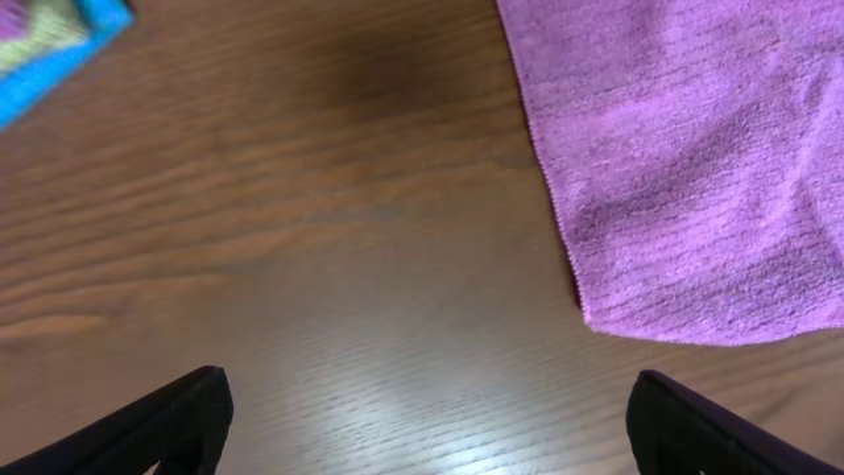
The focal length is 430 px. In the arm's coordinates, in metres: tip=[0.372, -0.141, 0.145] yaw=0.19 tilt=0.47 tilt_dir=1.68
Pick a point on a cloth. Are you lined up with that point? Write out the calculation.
Cloth: at (683, 90)
Going straight down, the gripper lands at: (412, 299)
Error right in the picture: about 0.156 m
Error up in the picture: about 0.123 m
Picture right, in the arm's axes = (cos(yaw), sin(yaw)) = (cos(0.19), sin(0.19)) = (0.982, 0.189)
Picture up, in the arm's axes = (-sin(yaw), cos(yaw)) = (-0.189, 0.982)
Move = error right * picture right + error up * picture up = 0.156 * (0.982, 0.189) + 0.123 * (-0.189, 0.982) = (0.130, 0.150) m
Target = tip + move = (0.372, -0.141) + (0.130, 0.150) = (0.502, 0.009) m
Length of the move = sqrt(0.130^2 + 0.150^2) = 0.198 m
Lined up (within 0.02 m)? 0.198 >= 0.02, so no
